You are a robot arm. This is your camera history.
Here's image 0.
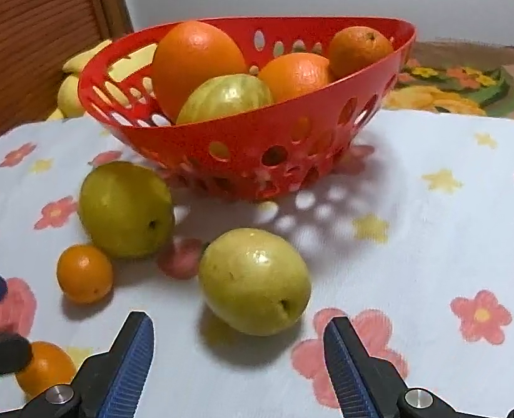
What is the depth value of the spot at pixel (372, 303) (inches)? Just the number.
7.5
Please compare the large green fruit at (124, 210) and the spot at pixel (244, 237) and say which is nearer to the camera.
spot at pixel (244, 237)
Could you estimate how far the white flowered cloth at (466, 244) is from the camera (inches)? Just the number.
8.2
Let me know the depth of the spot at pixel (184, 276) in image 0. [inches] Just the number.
8.8
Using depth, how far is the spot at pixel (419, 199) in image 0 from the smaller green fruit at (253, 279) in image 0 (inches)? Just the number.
5.8
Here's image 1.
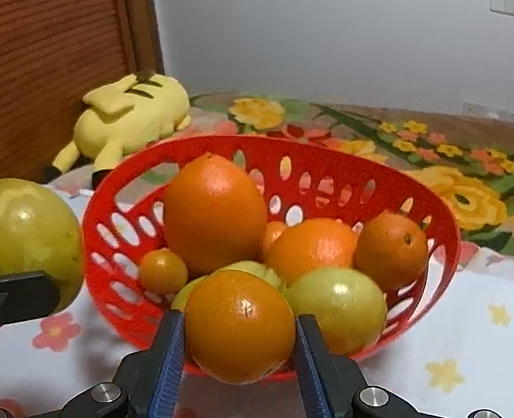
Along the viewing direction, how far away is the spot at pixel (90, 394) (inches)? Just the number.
2.9
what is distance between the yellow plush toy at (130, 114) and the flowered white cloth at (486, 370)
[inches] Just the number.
39.8
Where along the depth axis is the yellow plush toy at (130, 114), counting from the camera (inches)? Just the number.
39.6
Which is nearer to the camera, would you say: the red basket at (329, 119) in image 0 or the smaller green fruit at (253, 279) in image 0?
smaller green fruit
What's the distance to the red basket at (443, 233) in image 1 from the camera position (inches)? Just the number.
8.6
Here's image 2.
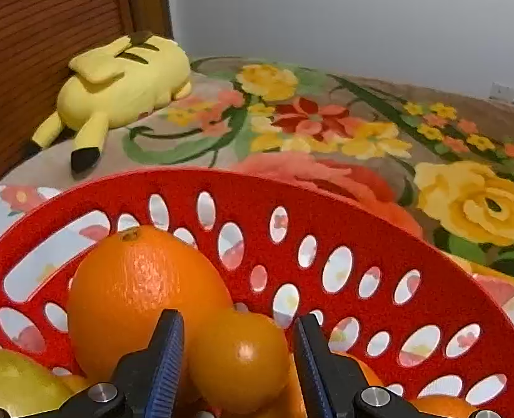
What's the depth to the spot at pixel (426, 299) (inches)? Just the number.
6.6
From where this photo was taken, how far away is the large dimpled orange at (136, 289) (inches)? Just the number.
5.5
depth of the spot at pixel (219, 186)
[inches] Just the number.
8.3
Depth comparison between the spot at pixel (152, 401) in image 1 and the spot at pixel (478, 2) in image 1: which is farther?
spot at pixel (478, 2) in image 1
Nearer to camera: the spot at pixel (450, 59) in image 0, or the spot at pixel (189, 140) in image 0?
spot at pixel (189, 140) in image 0
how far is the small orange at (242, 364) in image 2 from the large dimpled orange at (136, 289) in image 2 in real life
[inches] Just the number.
2.1
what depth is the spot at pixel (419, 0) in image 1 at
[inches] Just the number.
62.2
